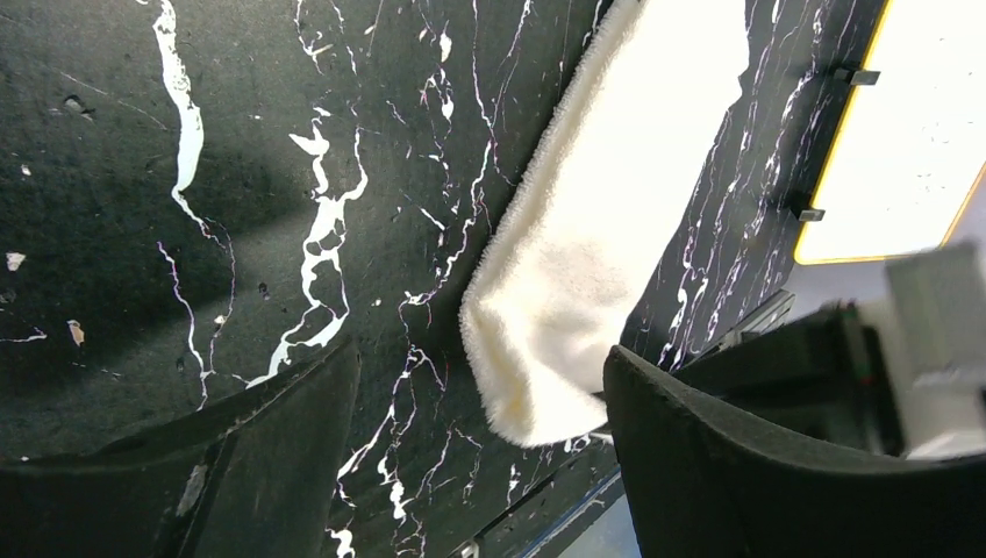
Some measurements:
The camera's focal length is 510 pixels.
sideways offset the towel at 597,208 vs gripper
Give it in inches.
2.4 in to the right to line up with the towel at 597,208.

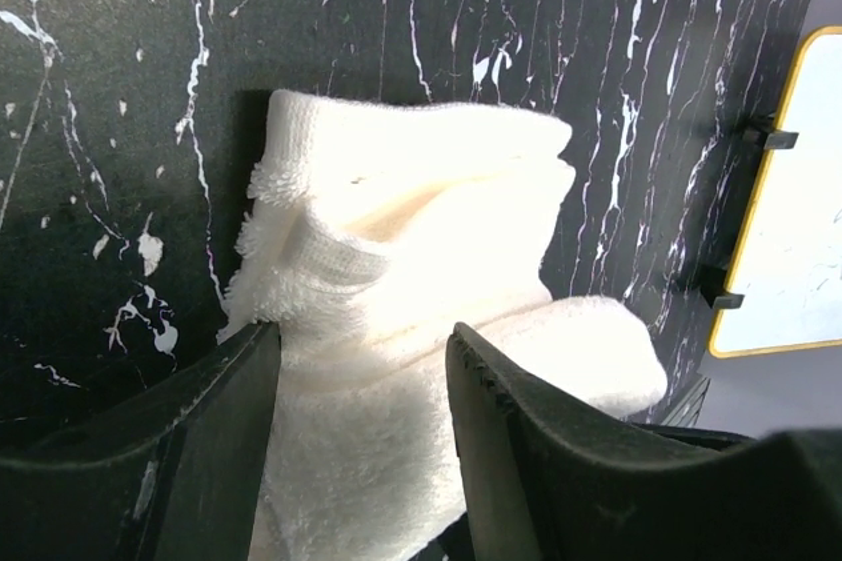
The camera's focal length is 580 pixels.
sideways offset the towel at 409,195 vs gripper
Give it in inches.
0.6 in to the right to line up with the towel at 409,195.

